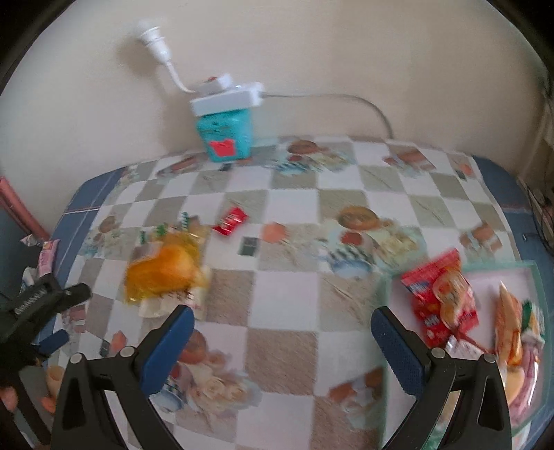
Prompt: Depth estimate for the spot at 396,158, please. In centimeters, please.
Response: 30.9 cm.

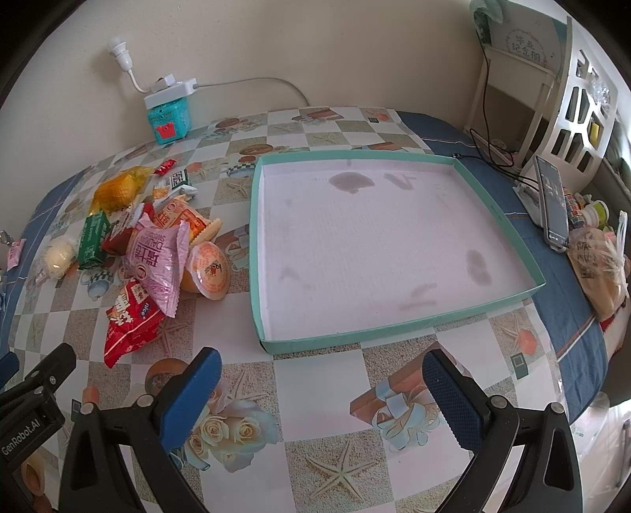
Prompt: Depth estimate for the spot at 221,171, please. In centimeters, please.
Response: 30.7 cm.

